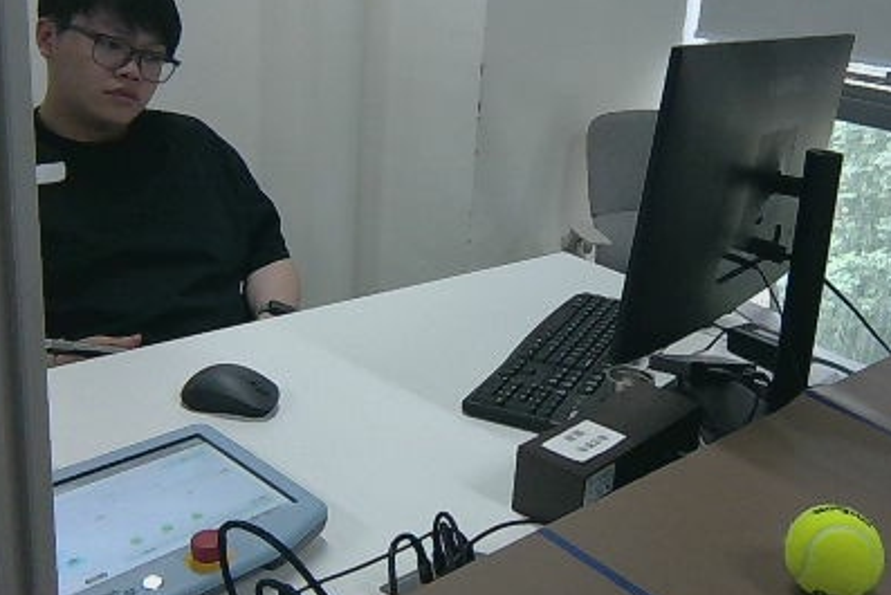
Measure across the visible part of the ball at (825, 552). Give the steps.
True size ≈ 6.8 cm
Edge pixels: (784, 552), (883, 552)
Apparent size = 883 - 784 = 99 px
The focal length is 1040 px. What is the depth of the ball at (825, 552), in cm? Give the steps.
Depth = focal length * true size / apparent size = 1040 * 6.8 / 99 = 71.4 cm
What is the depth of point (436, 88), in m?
2.36
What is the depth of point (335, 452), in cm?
108.5
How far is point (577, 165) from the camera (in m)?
2.61
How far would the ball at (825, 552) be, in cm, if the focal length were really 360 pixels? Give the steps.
Depth = focal length * true size / apparent size = 360 * 6.8 / 99 = 24.7 cm
